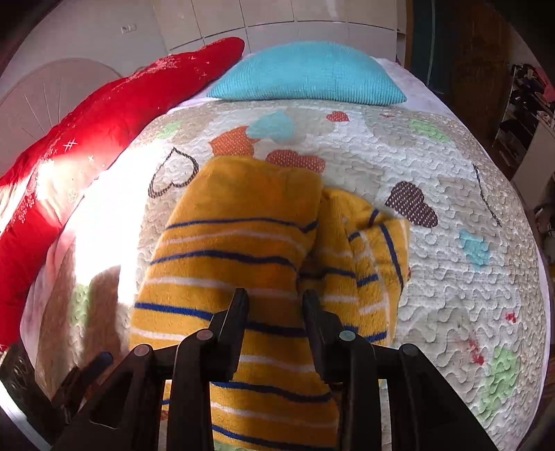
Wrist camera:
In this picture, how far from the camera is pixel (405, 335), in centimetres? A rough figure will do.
16
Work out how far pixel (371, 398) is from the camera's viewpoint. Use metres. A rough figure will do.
0.04
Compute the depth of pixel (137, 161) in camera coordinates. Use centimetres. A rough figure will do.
38
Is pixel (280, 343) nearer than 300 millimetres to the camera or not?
Yes.
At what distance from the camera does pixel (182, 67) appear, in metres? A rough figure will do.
0.51
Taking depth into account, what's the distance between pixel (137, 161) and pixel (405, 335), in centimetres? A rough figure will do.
55
